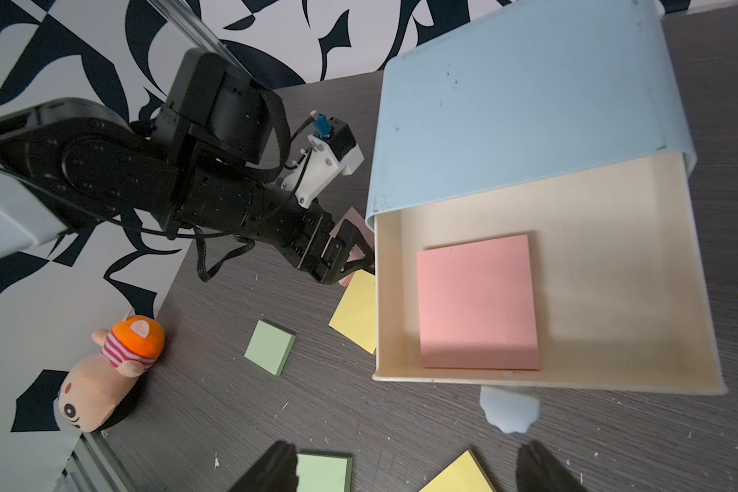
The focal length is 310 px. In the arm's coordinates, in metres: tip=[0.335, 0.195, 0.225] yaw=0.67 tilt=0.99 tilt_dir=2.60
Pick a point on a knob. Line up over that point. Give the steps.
Knob: pixel (509, 413)
Going straight down, the gripper lands at: (530, 442)
Error right in the picture ≈ 0.013 m, after correcting for the viewing angle (in raw pixels, the point is left of the landing spot)
Error up in the picture ≈ 0.014 m
Picture right, in the arm's axes = (cos(yaw), sin(yaw)) = (cos(0.67), sin(0.67)) = (0.784, 0.621)
Picture up, in the arm's axes = (-sin(yaw), cos(yaw)) = (-0.621, 0.784)
Move = error right × picture right + error up × picture up = 0.013 × (0.784, 0.621) + 0.014 × (-0.621, 0.784) = (0.001, 0.019) m
Target = tip + move = (0.335, 0.195) + (0.001, 0.019) = (0.336, 0.214) m
Length of the move = √(0.001² + 0.019²) = 0.019 m
Lined up already (within 0.02 m)? 0.019 < 0.02, so yes
